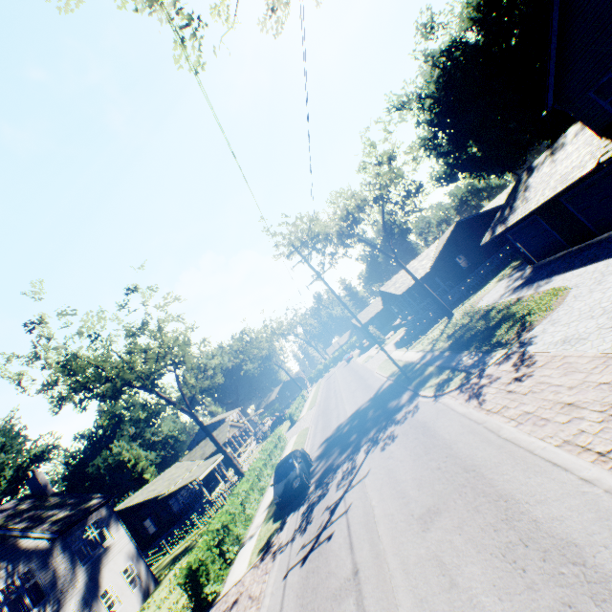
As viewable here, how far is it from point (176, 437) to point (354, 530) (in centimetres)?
7557

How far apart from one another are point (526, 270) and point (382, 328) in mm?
41110

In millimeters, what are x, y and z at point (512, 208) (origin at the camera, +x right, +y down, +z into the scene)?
(14521, -6839, 21562)

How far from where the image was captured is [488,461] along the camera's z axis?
314 inches

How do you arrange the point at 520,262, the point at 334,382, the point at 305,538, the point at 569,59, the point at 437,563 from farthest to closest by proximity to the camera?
1. the point at 334,382
2. the point at 520,262
3. the point at 569,59
4. the point at 305,538
5. the point at 437,563

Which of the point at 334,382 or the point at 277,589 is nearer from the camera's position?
the point at 277,589

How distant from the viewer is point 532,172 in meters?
21.8

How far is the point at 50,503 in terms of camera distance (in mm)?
22328

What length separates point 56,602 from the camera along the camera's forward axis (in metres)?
16.6

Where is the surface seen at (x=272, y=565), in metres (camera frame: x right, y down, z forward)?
(-1.29, 9.86, 11.62)

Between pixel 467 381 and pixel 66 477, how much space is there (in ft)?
289

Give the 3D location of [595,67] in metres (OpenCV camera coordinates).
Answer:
(11.77, -9.71, 12.45)

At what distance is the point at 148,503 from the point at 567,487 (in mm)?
40886

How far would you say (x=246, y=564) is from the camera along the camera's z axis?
13.3 metres

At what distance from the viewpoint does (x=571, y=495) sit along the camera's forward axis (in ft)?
18.3

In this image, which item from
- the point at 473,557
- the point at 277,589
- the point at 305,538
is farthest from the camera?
the point at 305,538

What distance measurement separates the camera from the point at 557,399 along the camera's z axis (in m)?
7.97

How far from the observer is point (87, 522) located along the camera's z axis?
2083 centimetres

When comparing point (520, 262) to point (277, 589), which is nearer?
point (277, 589)

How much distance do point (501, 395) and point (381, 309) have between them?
53.2 m

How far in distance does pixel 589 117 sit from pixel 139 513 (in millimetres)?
49081

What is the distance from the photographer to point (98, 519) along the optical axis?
2155 cm
